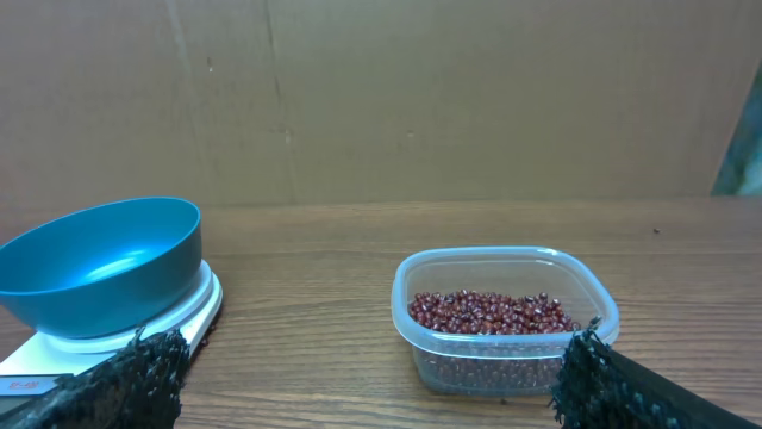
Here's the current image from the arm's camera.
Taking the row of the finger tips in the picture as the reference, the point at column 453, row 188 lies above it.
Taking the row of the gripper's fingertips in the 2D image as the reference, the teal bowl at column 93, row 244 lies above it.
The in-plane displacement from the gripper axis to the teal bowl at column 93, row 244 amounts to 29.8cm to the left and 12.5cm down.
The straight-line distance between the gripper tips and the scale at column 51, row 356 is 36.8cm.
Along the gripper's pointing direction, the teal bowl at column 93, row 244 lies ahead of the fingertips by 27.6cm.
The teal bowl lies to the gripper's left.
